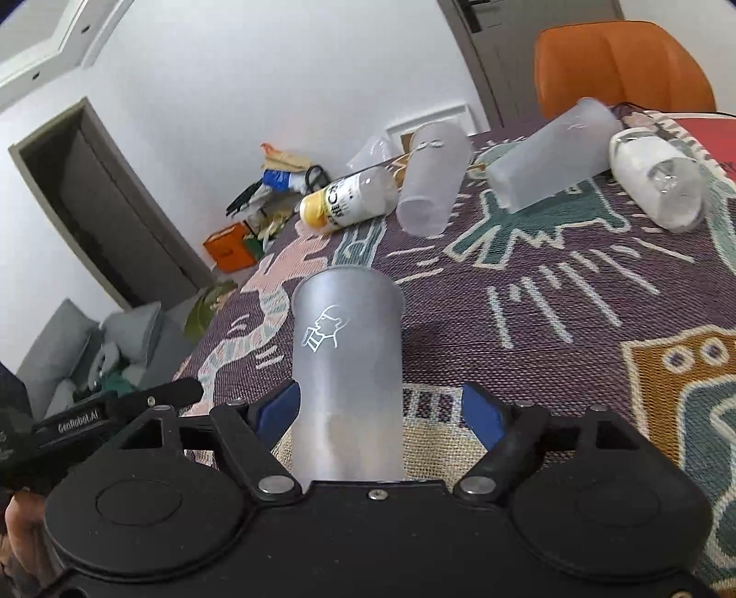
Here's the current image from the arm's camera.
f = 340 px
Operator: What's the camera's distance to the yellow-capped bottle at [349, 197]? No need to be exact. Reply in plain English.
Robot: 409 mm from the camera.
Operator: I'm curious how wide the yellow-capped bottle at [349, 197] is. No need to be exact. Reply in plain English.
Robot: roughly 63 mm
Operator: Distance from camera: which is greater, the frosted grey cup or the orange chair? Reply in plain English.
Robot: The orange chair, I'd say.
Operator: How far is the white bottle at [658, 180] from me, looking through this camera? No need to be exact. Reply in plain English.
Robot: Around 191 mm.
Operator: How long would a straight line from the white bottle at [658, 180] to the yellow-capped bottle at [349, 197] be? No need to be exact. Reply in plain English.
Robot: Approximately 340 mm.
